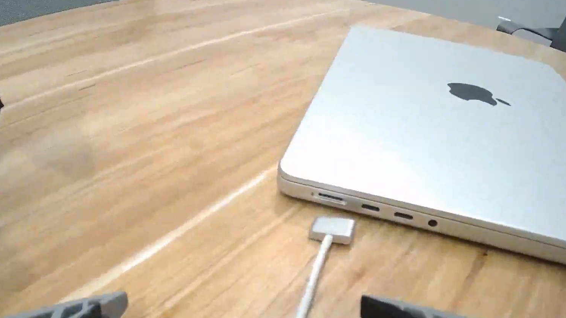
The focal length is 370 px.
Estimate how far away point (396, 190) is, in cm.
16.3
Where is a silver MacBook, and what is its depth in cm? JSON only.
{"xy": [446, 137], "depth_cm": 20.1}
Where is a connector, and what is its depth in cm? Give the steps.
Location: (325, 226)
Opposite edges: (311, 226), (353, 232)
Apparent span = sqrt((353 - 311)^2 + (232 - 226)^2) = 42 px
Physical span ≈ 1.8 cm
Distance = focal length * physical span / apparent span = 370 * 1.8 / 42 = 15.9 cm
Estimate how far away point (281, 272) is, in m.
0.15
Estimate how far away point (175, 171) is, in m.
0.20
